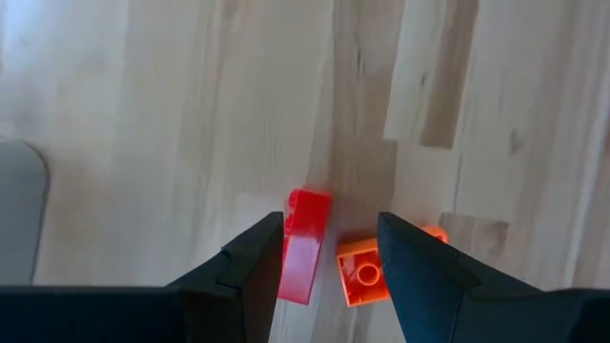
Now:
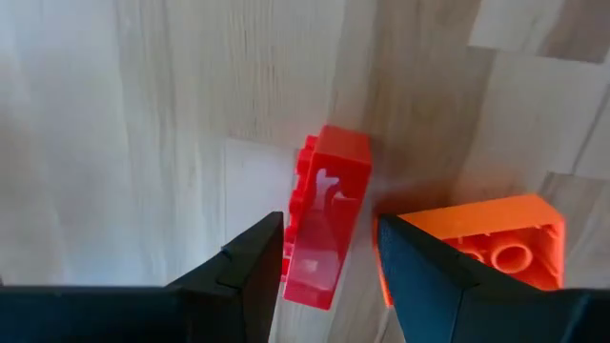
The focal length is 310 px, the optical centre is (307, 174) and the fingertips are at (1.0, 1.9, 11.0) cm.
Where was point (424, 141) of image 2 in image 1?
[365, 193]
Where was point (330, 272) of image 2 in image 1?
[308, 277]
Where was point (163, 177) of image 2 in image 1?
[192, 218]
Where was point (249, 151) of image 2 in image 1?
[254, 202]
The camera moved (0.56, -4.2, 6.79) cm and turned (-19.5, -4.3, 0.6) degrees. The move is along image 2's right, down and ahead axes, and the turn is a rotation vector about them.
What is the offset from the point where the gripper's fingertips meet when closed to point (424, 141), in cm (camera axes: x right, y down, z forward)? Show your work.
Same point in image 1: (365, 193)
Lens distortion: small
Corrected for the turn = (365, 193) rotated by (19.5, 4.3, -0.6) degrees = (392, 84)
Shift in y = 84 - 141 = -57 px
Pixels from centre = 84 - 174 = -90 px
Depth = (focal length * move down - pixels from centre * move ahead) / shift = (310 * (-4.2) - (-90) * 6.79) / (-57) = (-1302 - (-611.1)) / (-57) = -690.9 / (-57) = 12.1 cm
Right of the camera = (x - centre x) * depth / focal length = (424 - 307) * 12.1 / 310 = 4.6 cm
Down from the camera = (y - centre y) * depth / focal length = (141 - 174) * 12.1 / 310 = -1.3 cm
Offset = (right, down, depth) - fingertips = (4.6, -1.3, 12.1) - (1.0, 1.9, 11.0) = (3.6, -3.2, 1.1) cm
Between the fingers? no
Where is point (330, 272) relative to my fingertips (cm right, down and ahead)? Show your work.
Same point in image 1: (308, 277)
Lens distortion: small
Corrected for the turn = (308, 277) rotated by (19.5, 4.3, -0.6) degrees = (331, 168)
Shift in y = 168 - 272 = -104 px
Pixels from centre = 168 - 174 = -6 px
Depth = (focal length * move down - pixels from centre * move ahead) / shift = (310 * (-4.2) - (-6) * 6.79) / (-104) = (-1302 - (-40.74)) / (-104) = -1261.26 / (-104) = 12.1 cm
Right of the camera = (x - centre x) * depth / focal length = (330 - 307) * 12.1 / 310 = 0.9 cm
Down from the camera = (y - centre y) * depth / focal length = (272 - 174) * 12.1 / 310 = 3.8 cm
Offset = (right, down, depth) - fingertips = (0.9, 3.8, 12.1) - (1.0, 1.9, 11.0) = (-0.1, 1.9, 1.1) cm
Between the fingers? no
